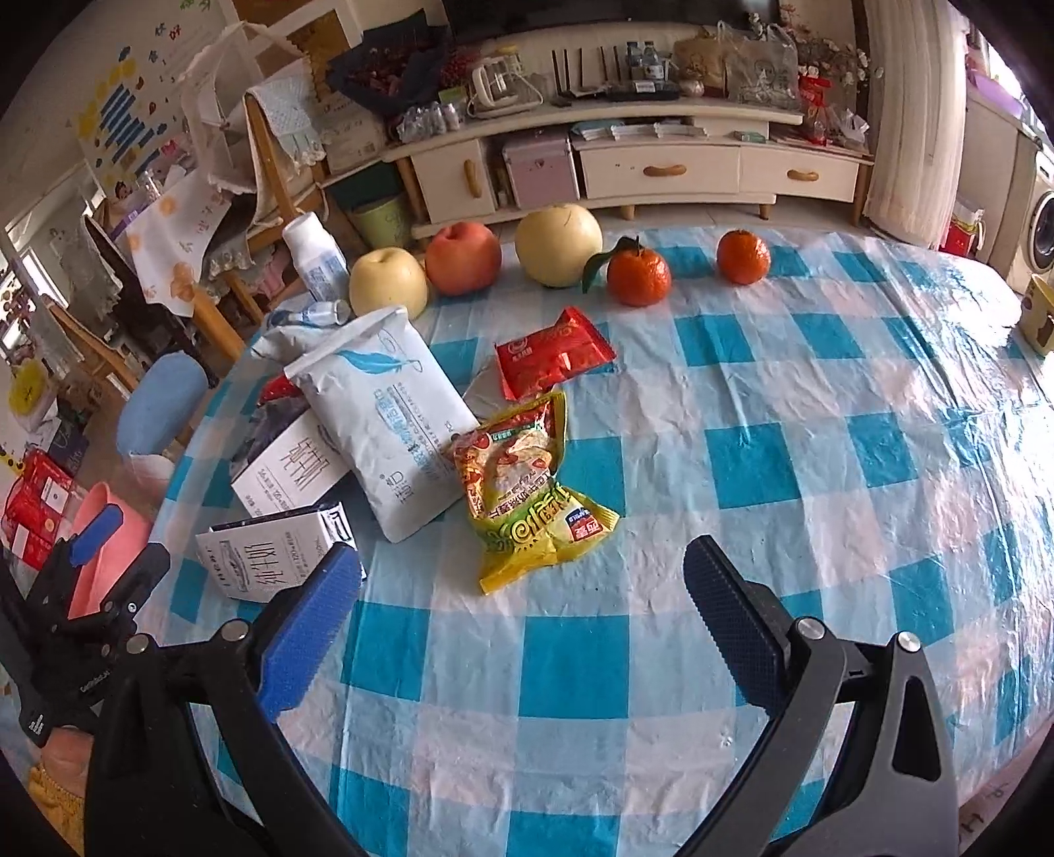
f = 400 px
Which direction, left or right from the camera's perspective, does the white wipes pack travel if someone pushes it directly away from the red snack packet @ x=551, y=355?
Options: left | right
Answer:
left
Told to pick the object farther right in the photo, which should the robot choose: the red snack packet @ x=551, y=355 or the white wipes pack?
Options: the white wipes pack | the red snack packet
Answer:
the red snack packet
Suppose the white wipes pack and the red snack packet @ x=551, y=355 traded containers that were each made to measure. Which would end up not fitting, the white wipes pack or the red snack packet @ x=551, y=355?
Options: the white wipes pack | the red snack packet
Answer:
the white wipes pack
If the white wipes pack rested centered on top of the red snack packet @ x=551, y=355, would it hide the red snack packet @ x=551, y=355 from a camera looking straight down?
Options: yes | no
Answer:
yes
